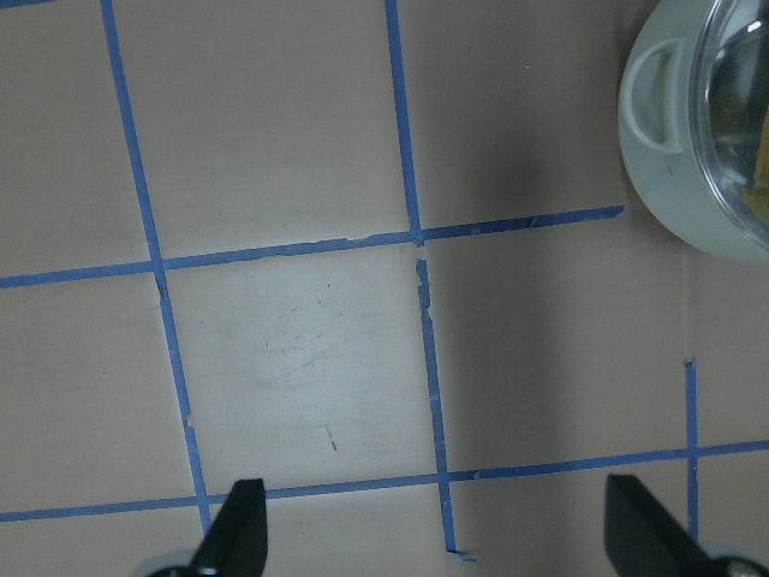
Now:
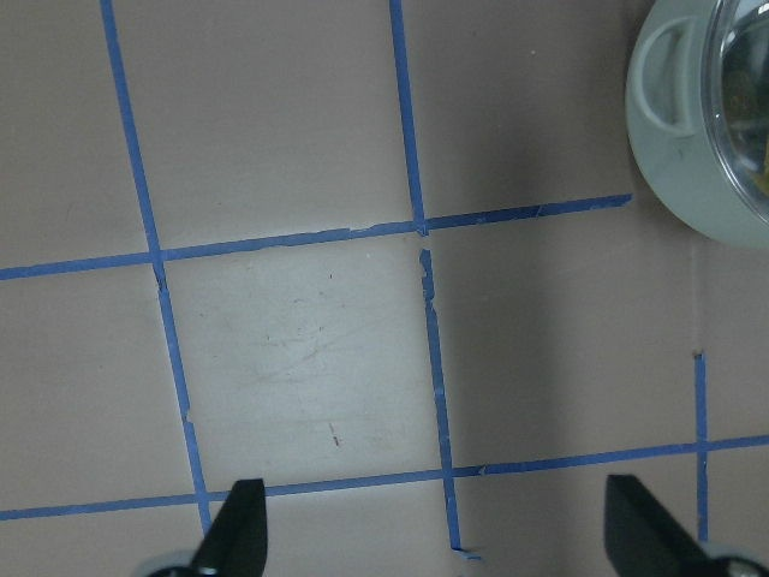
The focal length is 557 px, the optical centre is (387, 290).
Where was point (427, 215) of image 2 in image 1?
[423, 226]
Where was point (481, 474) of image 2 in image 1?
[475, 478]
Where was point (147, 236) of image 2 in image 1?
[148, 245]
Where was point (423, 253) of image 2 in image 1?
[419, 263]
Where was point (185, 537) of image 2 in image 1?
[186, 538]
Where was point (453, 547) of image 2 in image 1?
[449, 549]
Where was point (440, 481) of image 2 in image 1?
[435, 485]
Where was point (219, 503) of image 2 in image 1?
[219, 505]
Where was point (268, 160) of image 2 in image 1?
[267, 171]
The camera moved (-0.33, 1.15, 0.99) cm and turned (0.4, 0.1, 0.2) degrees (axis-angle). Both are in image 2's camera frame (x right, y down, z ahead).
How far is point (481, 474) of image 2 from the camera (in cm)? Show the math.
Match in image 1: (475, 478)
Lens distortion: small
Corrected for the turn = (475, 478) rotated by (-0.4, -0.1, -0.2) degrees = (475, 482)
Shift in y = 482 - 474 = 8 px, too small to triangulate
Estimated depth ≈ 53.1 cm
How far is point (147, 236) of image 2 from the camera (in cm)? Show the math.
Match in image 1: (148, 245)
Lens distortion: small
Corrected for the turn = (148, 245) rotated by (-0.4, -0.1, -0.2) degrees = (147, 250)
Shift in y = 250 - 236 = 14 px
Pixels from centre = 250 - 290 = -40 px
Depth = (focal length × move down - pixels from centre × move ahead) / shift = (557 × 1.15 - (-40) × 0.99) / 14 = (640.55 - (-39.6)) / 14 = 680.15 / 14 = 48.6 cm
